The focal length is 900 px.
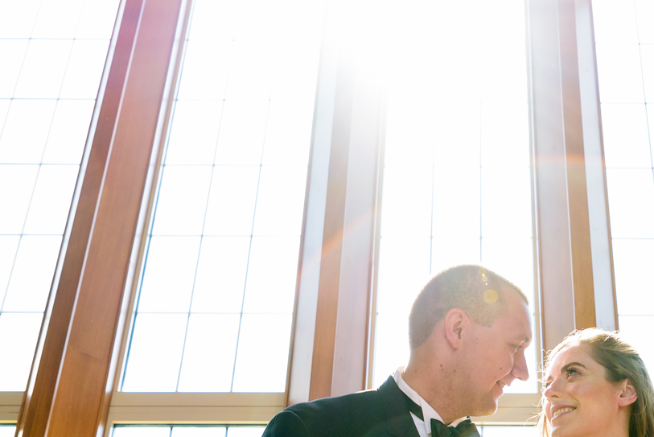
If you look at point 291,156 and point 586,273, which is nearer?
point 586,273

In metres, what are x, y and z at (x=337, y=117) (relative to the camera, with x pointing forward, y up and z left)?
(4.66, 0.51, -0.07)

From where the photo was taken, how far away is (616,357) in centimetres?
224

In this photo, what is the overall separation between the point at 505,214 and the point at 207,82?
1868 mm

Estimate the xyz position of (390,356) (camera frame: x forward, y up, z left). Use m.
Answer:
(4.20, -0.65, -0.30)

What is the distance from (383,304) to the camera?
4.33 meters

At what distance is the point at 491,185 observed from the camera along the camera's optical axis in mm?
4602

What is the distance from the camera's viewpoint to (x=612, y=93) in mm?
4842

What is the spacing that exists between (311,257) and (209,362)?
691mm

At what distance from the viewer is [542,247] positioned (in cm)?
424

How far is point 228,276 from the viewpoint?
15.2 ft

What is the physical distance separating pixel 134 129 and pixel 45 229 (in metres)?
0.72

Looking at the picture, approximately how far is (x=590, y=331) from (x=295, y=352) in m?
2.09

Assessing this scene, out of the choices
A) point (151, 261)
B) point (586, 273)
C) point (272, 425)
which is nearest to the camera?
point (272, 425)

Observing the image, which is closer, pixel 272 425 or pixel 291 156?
pixel 272 425

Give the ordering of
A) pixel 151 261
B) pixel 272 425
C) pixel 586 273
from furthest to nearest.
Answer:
pixel 151 261
pixel 586 273
pixel 272 425

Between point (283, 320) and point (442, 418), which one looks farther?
point (283, 320)

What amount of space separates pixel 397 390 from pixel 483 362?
0.65 feet

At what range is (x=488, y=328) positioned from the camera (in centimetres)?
197

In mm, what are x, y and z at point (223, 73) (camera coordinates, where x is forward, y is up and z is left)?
(5260, 808, 555)

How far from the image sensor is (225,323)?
4506 millimetres

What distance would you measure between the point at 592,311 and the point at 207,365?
1.83 metres

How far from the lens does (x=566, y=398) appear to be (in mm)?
2199
